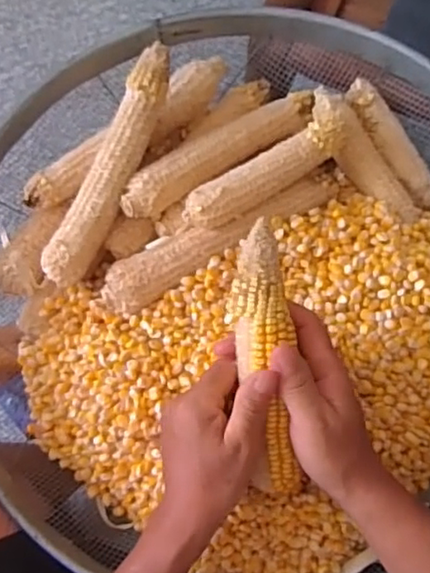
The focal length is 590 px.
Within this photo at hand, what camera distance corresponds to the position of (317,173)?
0.526 metres

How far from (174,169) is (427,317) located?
0.248 m

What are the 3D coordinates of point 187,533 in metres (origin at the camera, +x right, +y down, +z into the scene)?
(-0.019, 0.170, 0.383)

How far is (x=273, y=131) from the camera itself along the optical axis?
0.552 meters

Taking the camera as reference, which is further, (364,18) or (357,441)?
(364,18)

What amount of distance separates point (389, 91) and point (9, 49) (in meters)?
0.778

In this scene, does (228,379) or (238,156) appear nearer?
(228,379)

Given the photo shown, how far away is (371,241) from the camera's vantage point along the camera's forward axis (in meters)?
0.524

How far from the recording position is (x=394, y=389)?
488 millimetres

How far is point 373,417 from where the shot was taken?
48.0 centimetres

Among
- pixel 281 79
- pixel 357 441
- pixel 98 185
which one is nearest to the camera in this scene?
pixel 357 441

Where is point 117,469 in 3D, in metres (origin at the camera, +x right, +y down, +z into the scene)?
(-0.085, 0.159, 0.491)

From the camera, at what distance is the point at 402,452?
47.1 centimetres

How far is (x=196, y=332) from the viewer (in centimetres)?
51.4

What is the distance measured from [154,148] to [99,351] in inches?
7.59

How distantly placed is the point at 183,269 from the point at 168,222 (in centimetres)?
4.8

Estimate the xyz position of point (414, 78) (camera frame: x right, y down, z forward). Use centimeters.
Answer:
(17.6, -17.9, 55.0)

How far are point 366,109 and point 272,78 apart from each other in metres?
0.215

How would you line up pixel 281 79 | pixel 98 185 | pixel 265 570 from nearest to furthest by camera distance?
pixel 265 570
pixel 98 185
pixel 281 79

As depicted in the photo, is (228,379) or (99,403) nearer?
(228,379)

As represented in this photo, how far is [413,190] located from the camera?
1.810 feet

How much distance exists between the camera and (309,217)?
0.525 meters

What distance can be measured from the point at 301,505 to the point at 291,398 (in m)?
0.122
